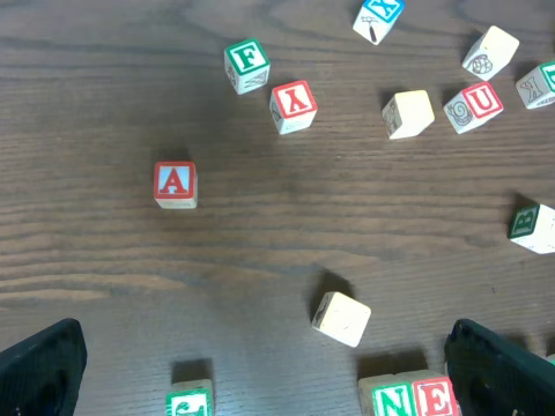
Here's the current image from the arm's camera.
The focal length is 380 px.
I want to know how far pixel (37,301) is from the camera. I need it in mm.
278 mm
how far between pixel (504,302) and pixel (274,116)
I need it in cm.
25 cm
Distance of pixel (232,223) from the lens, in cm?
31 cm
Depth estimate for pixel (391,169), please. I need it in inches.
13 in
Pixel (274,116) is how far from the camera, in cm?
33 cm
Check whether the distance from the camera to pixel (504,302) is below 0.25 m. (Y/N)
N
